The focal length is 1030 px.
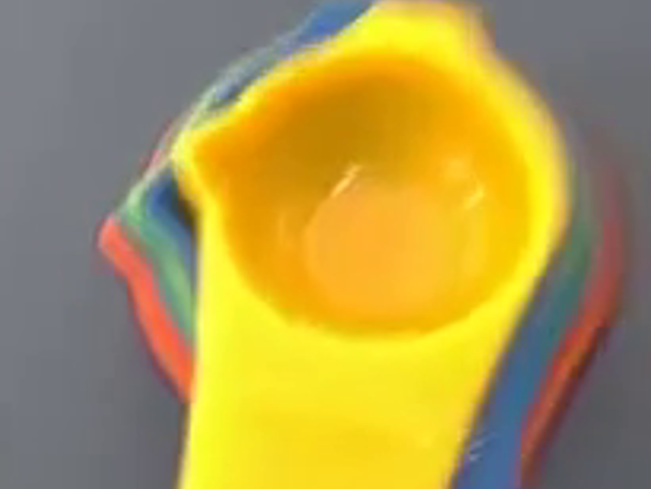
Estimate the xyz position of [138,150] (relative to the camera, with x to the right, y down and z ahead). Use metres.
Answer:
(-0.045, -0.022, 0.251)

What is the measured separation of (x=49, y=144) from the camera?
253 millimetres

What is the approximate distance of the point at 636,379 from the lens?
22.2cm

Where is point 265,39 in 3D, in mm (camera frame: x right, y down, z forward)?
(-15, -50, 264)

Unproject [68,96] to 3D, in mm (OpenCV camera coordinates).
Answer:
(-63, -35, 259)

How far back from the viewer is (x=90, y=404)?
0.22 meters

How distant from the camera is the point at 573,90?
25.5 centimetres

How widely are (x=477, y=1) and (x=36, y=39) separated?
11.1cm

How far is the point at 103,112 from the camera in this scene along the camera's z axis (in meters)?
0.26

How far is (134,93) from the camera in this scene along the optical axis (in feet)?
0.85

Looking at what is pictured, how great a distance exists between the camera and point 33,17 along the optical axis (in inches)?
10.62

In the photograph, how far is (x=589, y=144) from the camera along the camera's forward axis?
24.8cm

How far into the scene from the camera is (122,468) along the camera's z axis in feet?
0.71
